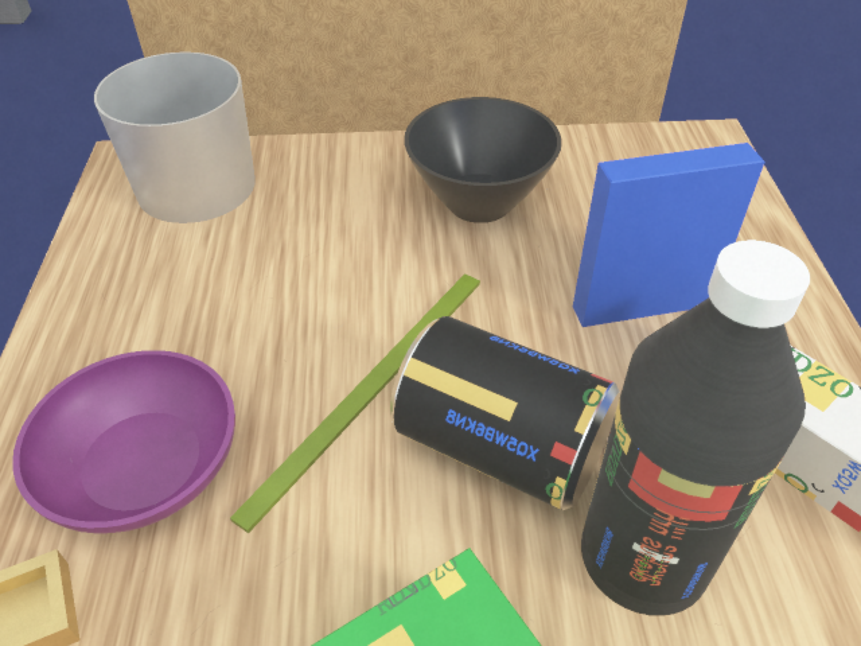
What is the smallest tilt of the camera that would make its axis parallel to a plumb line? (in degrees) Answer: 43
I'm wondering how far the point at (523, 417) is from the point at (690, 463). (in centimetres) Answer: 11.0
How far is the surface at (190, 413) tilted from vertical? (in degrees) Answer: 57
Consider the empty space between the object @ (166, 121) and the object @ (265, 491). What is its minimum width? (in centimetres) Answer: 19.6
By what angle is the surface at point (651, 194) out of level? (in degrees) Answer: 90
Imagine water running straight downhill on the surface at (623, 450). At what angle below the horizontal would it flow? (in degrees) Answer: 90
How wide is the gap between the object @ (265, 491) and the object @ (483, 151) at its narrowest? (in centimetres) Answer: 5.1
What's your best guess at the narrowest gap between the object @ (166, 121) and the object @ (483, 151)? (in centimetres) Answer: 12.5
